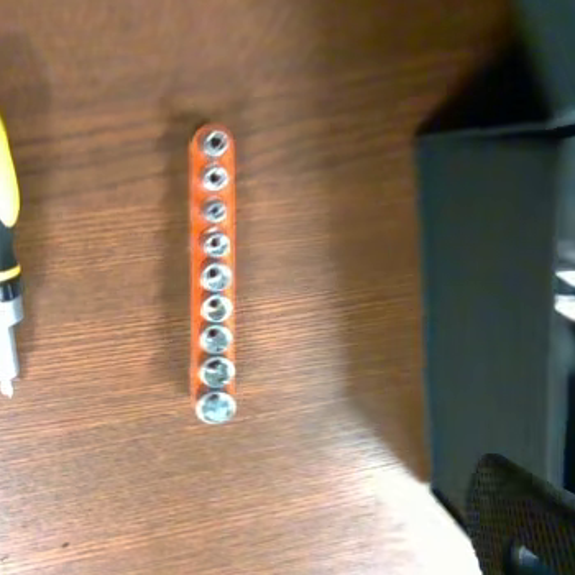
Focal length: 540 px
How deep is the orange socket rail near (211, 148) relative to the fingertips, in the gripper's pointing direction (meters)? Leave out the unit.
0.131
What left-right shift would put the TCP in line with the orange socket rail (meters)?
0.002 to the left
The orange socket rail: how far above or below the gripper axis, as the wrist camera sees it (meters)?
0.035 up
